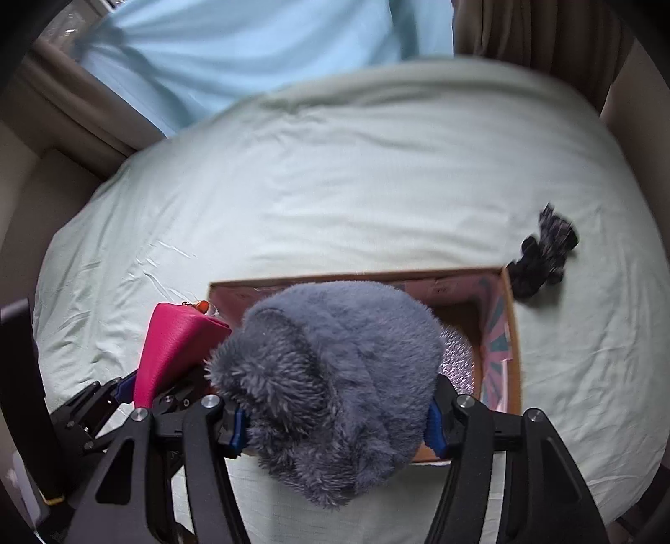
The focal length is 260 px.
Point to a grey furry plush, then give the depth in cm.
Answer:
(335, 377), 7.6 cm

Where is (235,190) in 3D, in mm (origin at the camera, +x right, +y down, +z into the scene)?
(-192, -180, 443)

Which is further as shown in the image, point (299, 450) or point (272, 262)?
point (272, 262)

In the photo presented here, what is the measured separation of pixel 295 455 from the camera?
0.075 meters

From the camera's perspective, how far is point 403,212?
0.337 meters

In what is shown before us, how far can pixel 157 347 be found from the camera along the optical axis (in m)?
0.131

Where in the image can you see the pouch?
(175, 351)

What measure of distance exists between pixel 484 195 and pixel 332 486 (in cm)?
38.1

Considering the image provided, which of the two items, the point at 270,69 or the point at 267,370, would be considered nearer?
the point at 267,370

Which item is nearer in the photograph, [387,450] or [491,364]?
[387,450]

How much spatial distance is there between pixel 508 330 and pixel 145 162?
1.067m

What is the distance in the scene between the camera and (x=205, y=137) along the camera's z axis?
55.9cm

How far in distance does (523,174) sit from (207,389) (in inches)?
18.97

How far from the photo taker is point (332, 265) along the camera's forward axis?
343mm

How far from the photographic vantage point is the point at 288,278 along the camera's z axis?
0.814 feet

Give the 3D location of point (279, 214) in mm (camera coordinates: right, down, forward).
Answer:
(-90, -111, 394)

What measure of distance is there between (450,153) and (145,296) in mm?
638

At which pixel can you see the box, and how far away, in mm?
(513, 335), 177 mm

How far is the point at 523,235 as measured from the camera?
0.916 feet

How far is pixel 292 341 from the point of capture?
3.23 inches
